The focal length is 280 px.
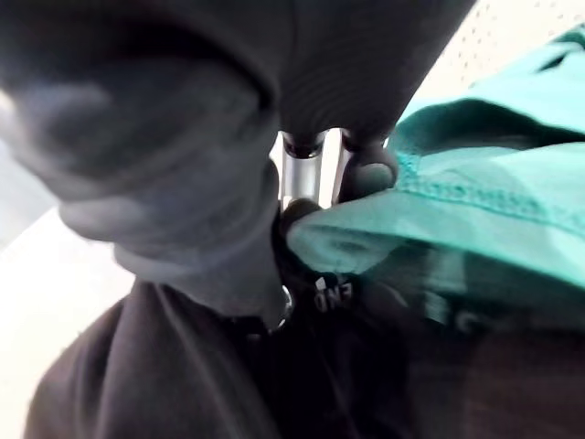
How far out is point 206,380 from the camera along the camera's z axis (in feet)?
0.253

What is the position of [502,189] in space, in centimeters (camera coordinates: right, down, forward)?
(6.9, -1.4, 8.9)

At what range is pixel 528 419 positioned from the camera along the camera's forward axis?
0.079 meters

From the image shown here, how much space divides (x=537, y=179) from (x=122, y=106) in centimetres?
11.6

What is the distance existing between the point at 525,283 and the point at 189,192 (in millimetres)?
101

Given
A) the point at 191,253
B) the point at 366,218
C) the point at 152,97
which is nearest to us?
the point at 152,97

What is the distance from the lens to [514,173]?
0.093m

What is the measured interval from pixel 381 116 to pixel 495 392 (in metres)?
0.091

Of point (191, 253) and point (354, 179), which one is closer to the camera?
point (191, 253)

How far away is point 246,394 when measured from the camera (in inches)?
3.12

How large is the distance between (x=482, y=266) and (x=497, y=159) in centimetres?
4.2

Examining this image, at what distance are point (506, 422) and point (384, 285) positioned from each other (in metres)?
0.051

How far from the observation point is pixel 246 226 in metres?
0.066

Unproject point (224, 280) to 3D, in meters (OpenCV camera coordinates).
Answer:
(-0.017, 0.013, 0.075)

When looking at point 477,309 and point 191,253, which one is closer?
point 191,253

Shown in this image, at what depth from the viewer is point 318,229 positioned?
0.287ft

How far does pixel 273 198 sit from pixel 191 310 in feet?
0.146

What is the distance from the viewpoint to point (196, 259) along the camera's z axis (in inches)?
2.62

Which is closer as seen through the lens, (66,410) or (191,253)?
(191,253)

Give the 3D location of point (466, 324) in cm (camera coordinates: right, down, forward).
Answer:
(6.4, 3.3, 10.0)

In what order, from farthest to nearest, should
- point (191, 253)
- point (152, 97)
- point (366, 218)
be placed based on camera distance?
1. point (366, 218)
2. point (191, 253)
3. point (152, 97)

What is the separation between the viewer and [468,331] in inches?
3.89

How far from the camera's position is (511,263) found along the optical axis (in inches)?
3.32
